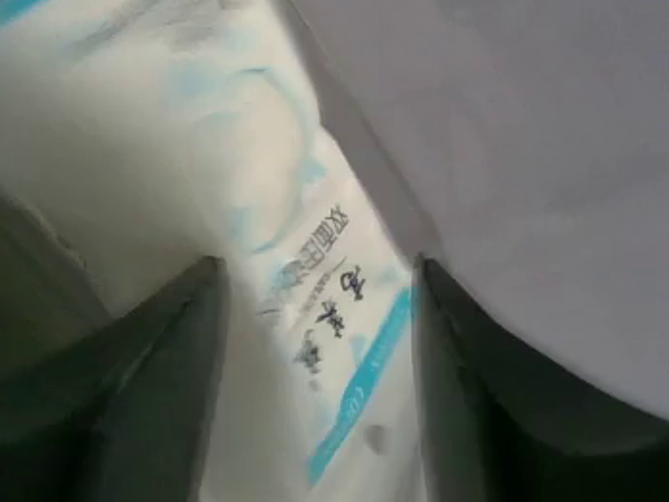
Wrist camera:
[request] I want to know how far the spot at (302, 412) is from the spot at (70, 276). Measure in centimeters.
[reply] 6.7
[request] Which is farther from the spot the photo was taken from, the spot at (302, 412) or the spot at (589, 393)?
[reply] spot at (302, 412)
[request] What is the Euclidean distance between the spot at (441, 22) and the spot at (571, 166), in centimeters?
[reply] 8.6
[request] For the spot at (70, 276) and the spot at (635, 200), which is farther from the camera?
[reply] spot at (635, 200)
